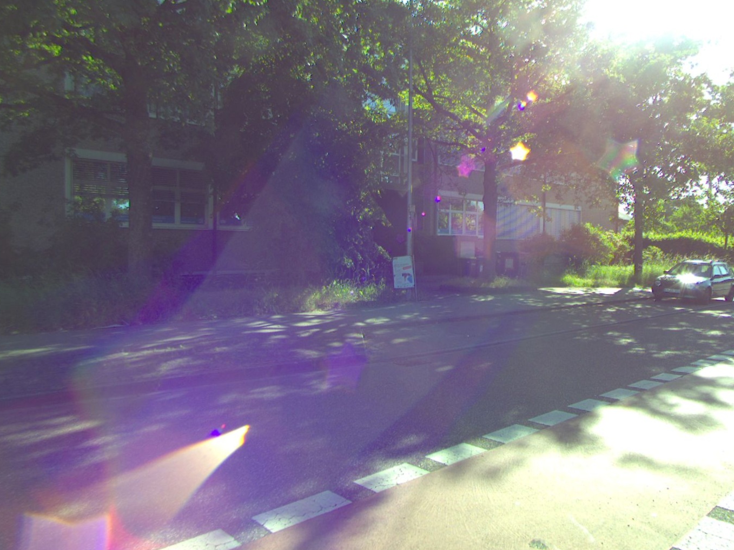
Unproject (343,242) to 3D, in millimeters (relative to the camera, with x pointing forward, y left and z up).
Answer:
(15546, 672, 905)

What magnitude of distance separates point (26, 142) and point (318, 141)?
25.2 ft

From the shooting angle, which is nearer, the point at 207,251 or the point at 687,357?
the point at 687,357

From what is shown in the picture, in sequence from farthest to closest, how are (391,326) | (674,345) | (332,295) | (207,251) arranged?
1. (207,251)
2. (332,295)
3. (391,326)
4. (674,345)

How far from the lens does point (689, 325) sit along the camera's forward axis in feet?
39.0

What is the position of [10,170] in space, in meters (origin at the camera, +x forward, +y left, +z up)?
(14.54, 9.62, 2.72)

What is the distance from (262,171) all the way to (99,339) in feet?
27.7

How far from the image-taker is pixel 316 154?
1469cm

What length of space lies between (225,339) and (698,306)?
47.5ft

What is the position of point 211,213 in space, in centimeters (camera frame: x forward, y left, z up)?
(2043, 591, 227)

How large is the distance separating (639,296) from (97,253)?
16.5 metres

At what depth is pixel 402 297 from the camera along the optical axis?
14.6 meters

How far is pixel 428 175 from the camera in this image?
28.1 m

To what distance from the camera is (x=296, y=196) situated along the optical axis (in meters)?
14.8

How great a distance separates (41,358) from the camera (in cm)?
691

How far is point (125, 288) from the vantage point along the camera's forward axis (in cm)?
1068

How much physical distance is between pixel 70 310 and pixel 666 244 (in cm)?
3986

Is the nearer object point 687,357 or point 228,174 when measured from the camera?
point 687,357

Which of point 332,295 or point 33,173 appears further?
point 33,173

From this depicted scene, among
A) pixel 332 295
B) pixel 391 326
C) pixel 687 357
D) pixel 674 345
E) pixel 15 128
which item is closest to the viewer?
pixel 687 357

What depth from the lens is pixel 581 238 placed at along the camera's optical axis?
28529 millimetres

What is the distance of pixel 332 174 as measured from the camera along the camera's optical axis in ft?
49.2

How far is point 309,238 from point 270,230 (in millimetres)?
1122
